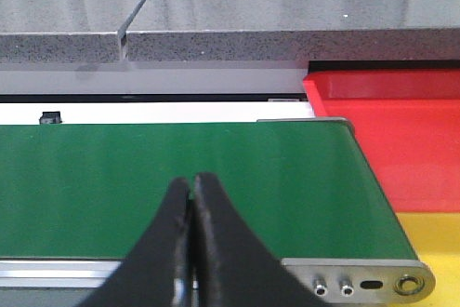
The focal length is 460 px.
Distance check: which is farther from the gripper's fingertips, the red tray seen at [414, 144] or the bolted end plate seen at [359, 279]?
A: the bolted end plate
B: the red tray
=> B
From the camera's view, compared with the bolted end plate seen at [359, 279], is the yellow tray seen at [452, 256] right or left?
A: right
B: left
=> A
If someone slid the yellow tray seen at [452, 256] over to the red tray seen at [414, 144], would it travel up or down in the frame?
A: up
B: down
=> A
